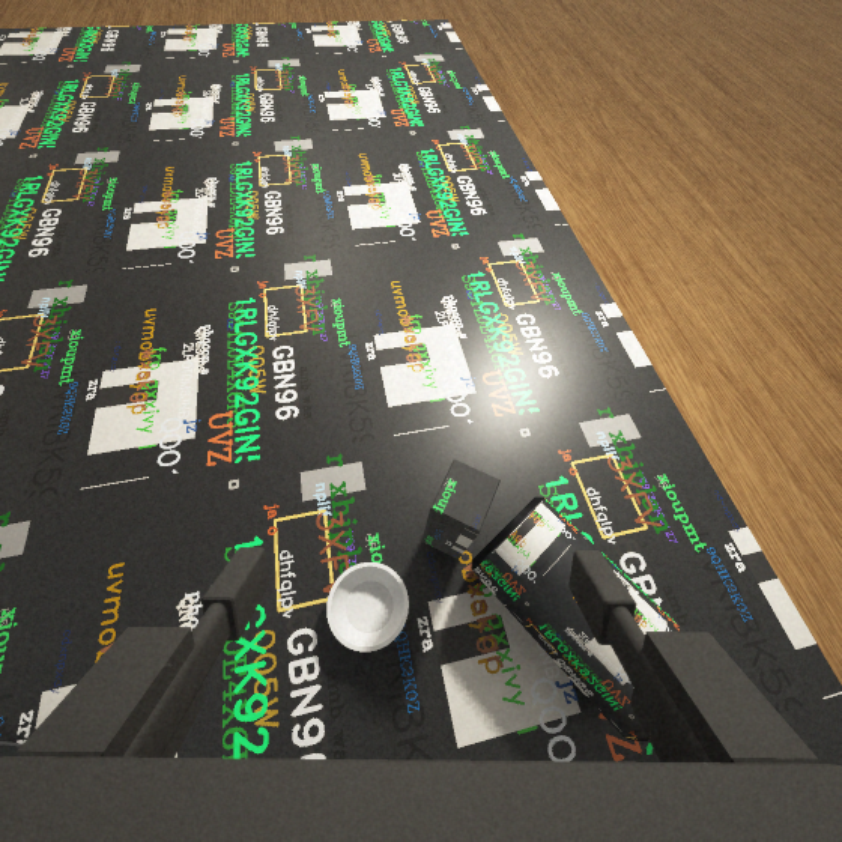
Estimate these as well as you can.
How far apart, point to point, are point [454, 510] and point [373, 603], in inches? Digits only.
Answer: 4.1
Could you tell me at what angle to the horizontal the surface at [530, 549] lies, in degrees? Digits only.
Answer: 15
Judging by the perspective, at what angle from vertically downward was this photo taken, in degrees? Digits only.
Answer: 28
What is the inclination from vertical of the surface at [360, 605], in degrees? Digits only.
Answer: 90
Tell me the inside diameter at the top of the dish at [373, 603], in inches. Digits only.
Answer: 1.8
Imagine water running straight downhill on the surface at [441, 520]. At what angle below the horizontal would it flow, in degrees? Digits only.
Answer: 89
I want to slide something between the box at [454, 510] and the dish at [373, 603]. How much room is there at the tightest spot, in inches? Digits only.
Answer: 1.2
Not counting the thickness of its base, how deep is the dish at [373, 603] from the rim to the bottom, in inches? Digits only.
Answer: 0.6
